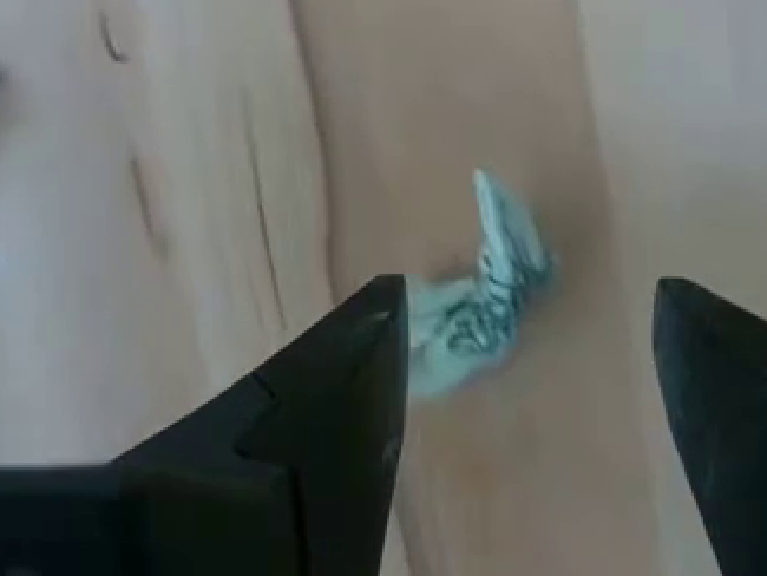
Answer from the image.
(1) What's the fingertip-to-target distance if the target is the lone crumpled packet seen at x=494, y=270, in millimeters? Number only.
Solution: 27
